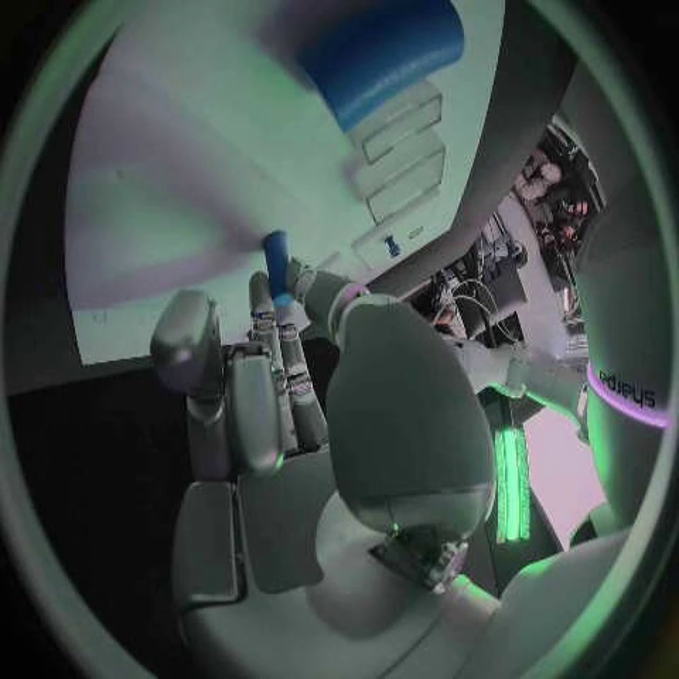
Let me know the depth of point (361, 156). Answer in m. Approximately 0.104 metres.
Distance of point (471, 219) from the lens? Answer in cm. Approximately 30.9 centimetres.
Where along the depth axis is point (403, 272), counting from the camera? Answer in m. Approximately 0.417 metres.
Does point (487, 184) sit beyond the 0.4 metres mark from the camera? No.
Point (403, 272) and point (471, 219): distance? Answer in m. Approximately 0.182 metres.
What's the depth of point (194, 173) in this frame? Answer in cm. Approximately 6.4 centimetres.
